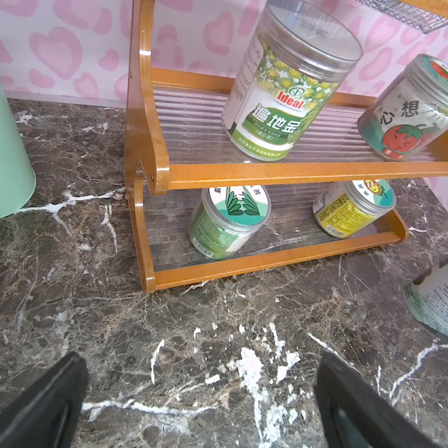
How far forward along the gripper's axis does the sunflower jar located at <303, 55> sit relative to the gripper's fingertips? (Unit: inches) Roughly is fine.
6 in
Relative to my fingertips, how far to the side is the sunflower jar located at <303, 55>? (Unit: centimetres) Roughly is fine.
right: 7 cm
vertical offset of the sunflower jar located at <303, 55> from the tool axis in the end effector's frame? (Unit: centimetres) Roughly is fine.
up: 11 cm
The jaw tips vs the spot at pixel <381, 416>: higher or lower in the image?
higher
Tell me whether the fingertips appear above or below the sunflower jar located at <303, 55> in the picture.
below
